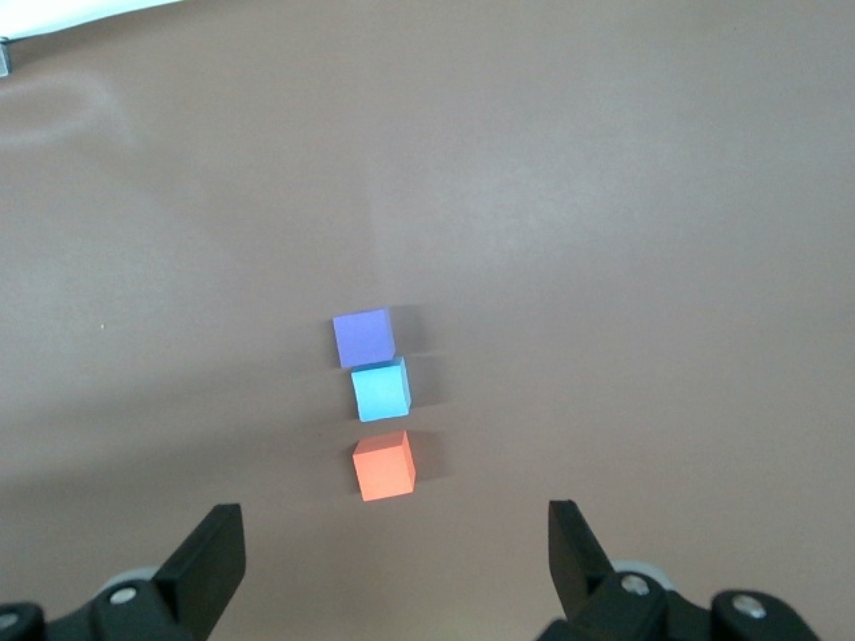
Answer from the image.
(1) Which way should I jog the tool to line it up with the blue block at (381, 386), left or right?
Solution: Left for the blue block at (381, 386).
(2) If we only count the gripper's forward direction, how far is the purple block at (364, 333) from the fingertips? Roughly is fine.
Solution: Something like 18 in.
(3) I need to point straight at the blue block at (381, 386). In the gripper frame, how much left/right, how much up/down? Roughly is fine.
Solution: Move the gripper 2 in left and 3 in down.
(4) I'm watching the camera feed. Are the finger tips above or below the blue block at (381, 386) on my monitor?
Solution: The finger tips appear below the blue block at (381, 386) in the image.
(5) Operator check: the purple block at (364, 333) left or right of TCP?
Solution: Left, I think.
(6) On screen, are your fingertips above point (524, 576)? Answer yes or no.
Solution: Yes.
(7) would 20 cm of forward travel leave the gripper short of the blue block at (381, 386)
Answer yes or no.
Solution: yes
